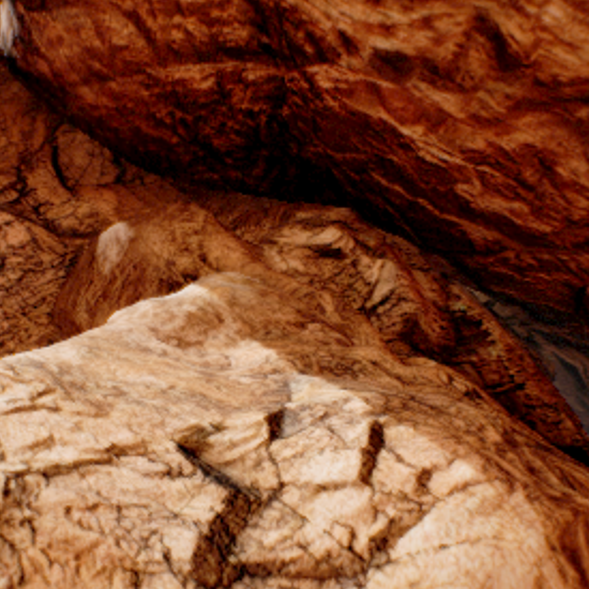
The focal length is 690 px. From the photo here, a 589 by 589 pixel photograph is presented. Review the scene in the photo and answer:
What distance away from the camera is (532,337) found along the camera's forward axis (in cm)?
1945

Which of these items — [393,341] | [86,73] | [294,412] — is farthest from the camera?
[86,73]

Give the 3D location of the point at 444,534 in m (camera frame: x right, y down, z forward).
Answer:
(1.24, 2.04, 5.77)

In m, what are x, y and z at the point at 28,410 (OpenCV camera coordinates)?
(-2.71, 1.19, 6.66)

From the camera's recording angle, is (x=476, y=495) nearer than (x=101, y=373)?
Yes

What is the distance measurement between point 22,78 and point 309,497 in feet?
58.6

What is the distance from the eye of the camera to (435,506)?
598cm

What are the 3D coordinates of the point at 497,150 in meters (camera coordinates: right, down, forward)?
(3.82, -2.67, 13.79)

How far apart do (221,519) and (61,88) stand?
1591 cm

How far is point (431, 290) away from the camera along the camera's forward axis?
16.3 meters

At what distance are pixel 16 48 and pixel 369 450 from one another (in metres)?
16.7

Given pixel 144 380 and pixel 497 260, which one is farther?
pixel 497 260

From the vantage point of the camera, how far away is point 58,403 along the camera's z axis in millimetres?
7049

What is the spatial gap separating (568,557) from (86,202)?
15175mm

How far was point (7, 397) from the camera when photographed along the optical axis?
680cm

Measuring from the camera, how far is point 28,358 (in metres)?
8.13

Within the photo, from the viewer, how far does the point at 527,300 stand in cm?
1761

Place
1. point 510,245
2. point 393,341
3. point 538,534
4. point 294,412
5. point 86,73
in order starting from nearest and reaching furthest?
point 538,534 < point 294,412 < point 393,341 < point 510,245 < point 86,73

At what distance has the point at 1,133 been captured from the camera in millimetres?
18724

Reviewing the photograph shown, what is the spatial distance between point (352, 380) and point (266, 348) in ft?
6.59

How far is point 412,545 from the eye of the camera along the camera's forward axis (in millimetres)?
5697

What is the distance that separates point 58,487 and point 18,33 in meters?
16.0

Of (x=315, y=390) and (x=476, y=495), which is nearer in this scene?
(x=476, y=495)
